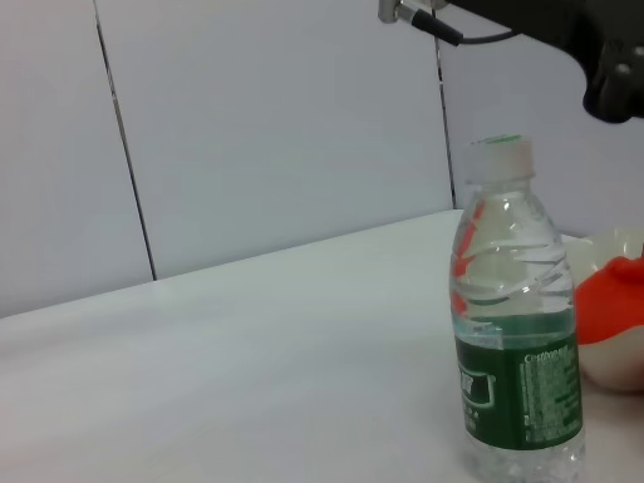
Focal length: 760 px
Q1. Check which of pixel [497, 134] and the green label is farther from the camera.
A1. That would be pixel [497, 134].

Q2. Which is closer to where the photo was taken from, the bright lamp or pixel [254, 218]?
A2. I can't answer that: there isn't a bright lamp in the photo.

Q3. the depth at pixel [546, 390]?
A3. Close to 37.7 centimeters.

